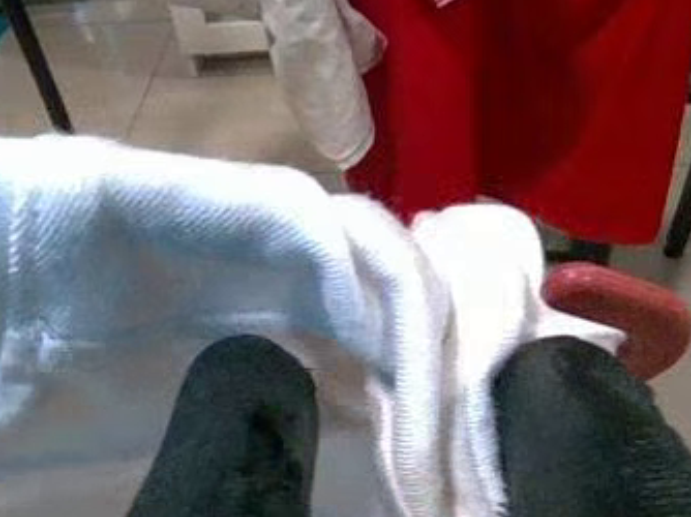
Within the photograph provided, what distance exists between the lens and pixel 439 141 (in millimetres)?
819

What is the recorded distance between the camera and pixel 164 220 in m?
0.090

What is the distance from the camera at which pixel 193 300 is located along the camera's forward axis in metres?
0.095

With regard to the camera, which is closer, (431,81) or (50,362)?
(50,362)

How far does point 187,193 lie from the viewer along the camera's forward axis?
90mm

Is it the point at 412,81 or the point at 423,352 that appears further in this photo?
the point at 412,81

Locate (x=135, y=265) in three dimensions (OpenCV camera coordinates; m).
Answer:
(-0.023, 0.001, 0.093)

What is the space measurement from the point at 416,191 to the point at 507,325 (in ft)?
2.582

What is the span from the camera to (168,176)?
0.091m

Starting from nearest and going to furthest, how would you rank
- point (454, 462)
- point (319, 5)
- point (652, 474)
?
point (652, 474)
point (454, 462)
point (319, 5)

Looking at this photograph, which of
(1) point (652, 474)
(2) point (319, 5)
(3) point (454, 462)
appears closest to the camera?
(1) point (652, 474)

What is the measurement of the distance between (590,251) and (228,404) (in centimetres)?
106.7

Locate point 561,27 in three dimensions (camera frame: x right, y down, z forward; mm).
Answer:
(198, -210, 770)

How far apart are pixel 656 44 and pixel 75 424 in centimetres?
74.1

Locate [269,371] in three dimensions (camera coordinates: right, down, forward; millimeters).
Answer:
(-7, 11, 79)

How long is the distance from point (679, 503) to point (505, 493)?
22 millimetres

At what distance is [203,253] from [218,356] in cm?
1.5

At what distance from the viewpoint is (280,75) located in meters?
0.773

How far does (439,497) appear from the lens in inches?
3.38

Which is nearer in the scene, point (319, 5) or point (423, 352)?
point (423, 352)

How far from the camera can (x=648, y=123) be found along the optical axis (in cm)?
80.6

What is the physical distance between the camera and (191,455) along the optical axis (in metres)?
0.072

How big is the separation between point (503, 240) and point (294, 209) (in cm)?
3.6
